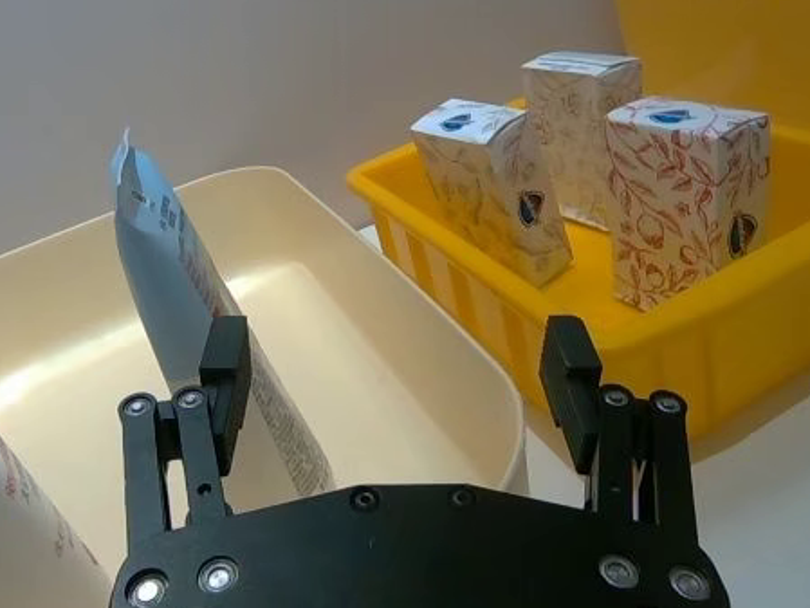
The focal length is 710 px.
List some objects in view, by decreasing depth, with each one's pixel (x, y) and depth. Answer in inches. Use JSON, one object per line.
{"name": "small patterned box", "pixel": [570, 96], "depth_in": 16.1}
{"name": "small patterned box", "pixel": [487, 175], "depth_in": 14.0}
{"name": "small patterned box", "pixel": [688, 183], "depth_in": 11.8}
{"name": "light blue tube", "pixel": [175, 291], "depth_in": 8.2}

